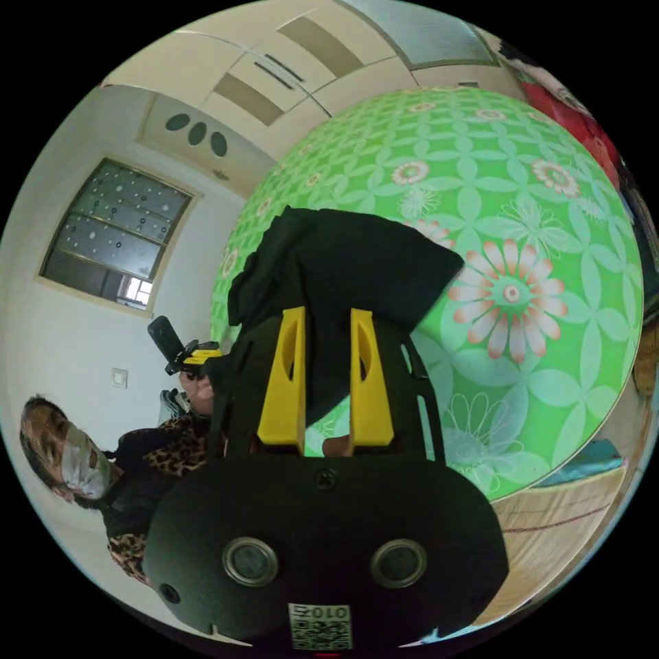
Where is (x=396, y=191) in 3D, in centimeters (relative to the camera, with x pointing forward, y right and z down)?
(23.8, 10.6, -22.6)

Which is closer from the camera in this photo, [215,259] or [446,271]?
[446,271]

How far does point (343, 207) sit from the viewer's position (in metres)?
0.30

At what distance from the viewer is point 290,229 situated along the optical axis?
0.30m

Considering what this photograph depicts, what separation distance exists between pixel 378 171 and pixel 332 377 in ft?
1.20

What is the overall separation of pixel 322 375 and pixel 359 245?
16.8cm

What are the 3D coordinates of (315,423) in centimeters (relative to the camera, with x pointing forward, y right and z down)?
(25.0, -1.9, 12.2)

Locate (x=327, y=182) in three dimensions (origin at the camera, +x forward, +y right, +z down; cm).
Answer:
(35.5, -0.4, -35.0)

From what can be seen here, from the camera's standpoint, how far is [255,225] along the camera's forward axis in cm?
54.6

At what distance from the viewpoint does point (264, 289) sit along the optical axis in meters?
0.32

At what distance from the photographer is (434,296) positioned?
17.7 centimetres

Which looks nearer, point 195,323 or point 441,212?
point 441,212

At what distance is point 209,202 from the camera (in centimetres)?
166.9

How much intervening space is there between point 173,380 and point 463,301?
2526 millimetres

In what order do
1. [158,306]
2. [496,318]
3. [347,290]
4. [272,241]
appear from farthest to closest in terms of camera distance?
[158,306] > [272,241] > [347,290] > [496,318]

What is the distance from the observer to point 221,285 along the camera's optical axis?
610mm

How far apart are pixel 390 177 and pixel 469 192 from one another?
0.461 ft

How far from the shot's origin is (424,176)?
21.0cm

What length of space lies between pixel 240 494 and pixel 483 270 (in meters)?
0.25

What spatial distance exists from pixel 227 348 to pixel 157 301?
1.91 meters

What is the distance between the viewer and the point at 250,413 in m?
0.07

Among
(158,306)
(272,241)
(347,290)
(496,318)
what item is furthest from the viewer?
(158,306)

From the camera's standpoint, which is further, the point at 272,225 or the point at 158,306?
the point at 158,306
